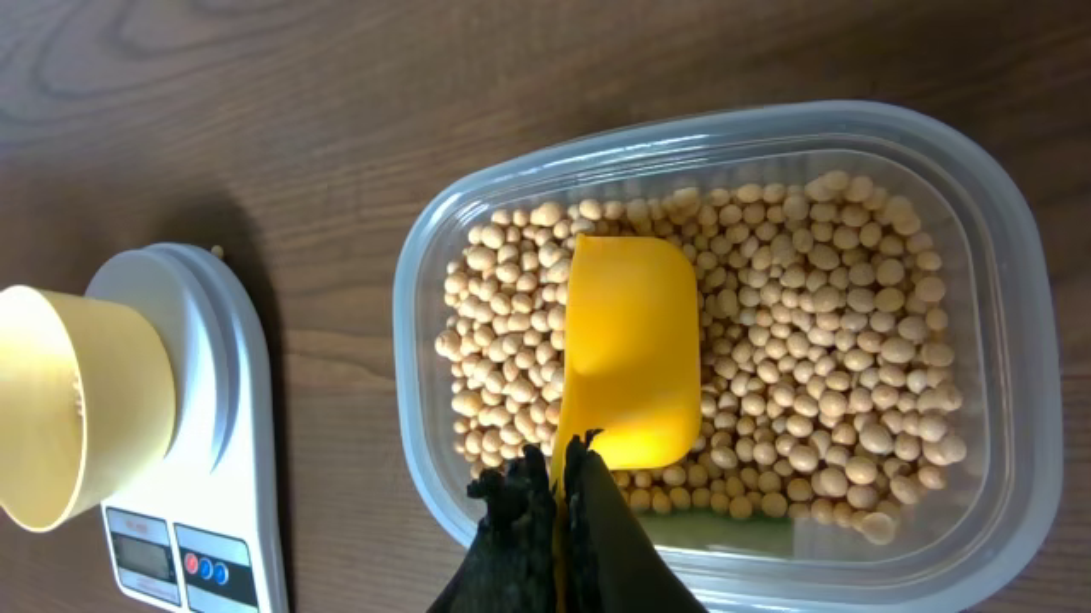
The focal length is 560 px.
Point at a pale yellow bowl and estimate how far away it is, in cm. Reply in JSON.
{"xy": [86, 365], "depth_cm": 24.3}
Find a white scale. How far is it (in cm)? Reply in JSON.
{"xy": [191, 525], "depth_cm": 31.2}
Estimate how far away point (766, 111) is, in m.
0.129
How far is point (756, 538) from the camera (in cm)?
14.1
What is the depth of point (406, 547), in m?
0.268
